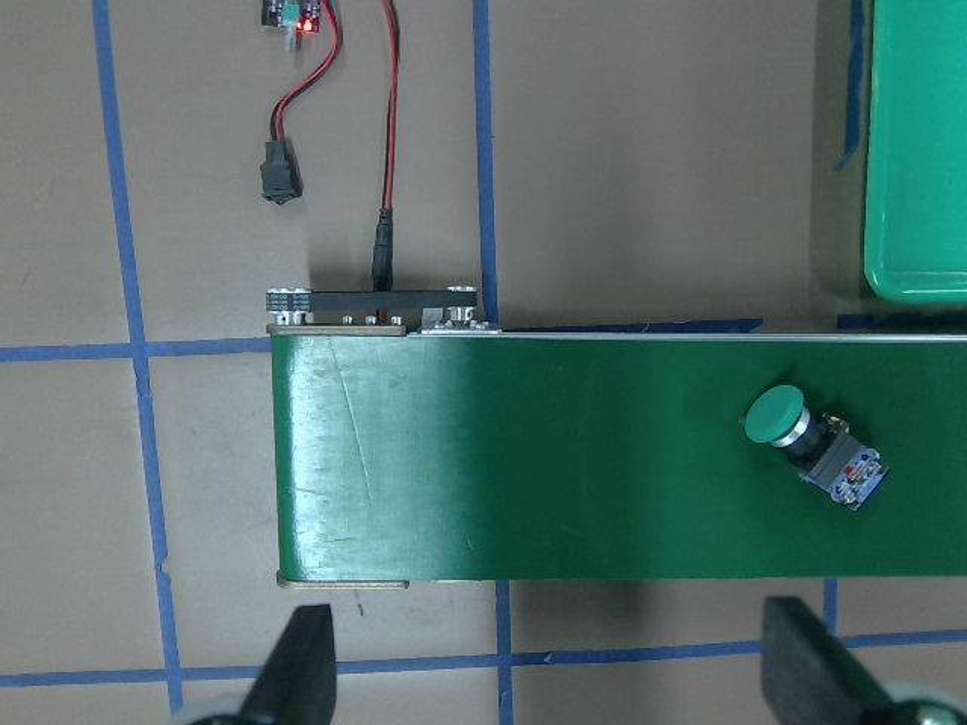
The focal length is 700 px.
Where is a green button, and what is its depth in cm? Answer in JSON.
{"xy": [774, 414], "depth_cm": 40.9}
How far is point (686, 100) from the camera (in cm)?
46.1
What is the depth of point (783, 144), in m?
0.467
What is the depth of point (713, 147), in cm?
46.6
